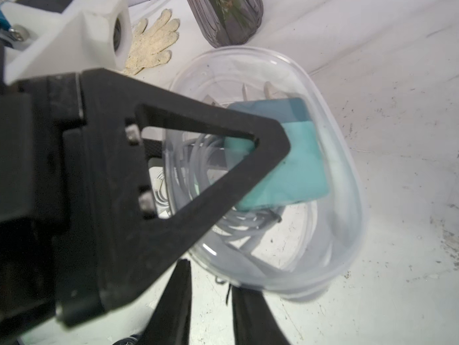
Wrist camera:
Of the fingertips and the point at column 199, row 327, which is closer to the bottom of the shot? The point at column 199, row 327 is closer to the bottom edge than the fingertips.
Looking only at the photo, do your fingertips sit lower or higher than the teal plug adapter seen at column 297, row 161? In the photo, the fingertips appear lower than the teal plug adapter seen at column 297, row 161.
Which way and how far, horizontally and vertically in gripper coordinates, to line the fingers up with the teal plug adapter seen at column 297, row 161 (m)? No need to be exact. Go 0.04 meters to the right and 0.04 meters up.
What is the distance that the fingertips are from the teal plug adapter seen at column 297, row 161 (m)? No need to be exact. 0.06 meters from the fingertips.
